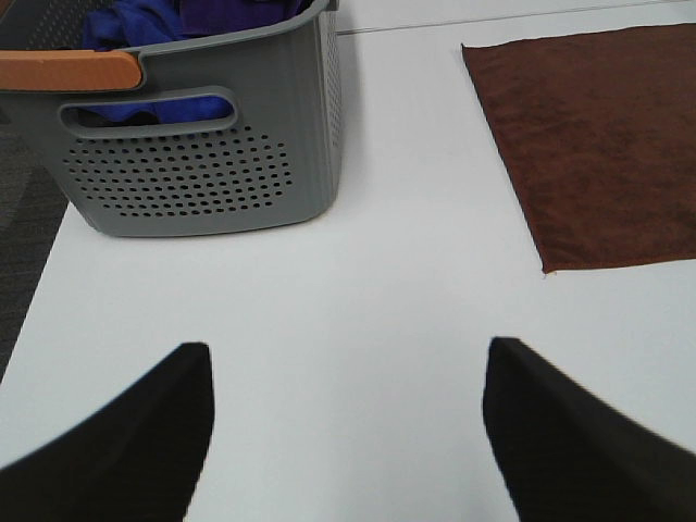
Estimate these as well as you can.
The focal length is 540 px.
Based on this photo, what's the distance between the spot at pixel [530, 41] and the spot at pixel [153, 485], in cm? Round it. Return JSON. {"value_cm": 67}
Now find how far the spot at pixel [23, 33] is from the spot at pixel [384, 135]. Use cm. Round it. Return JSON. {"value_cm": 32}
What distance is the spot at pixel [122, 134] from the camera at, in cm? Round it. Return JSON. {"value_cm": 37}
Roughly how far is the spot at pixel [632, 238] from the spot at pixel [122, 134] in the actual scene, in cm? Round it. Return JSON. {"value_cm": 40}
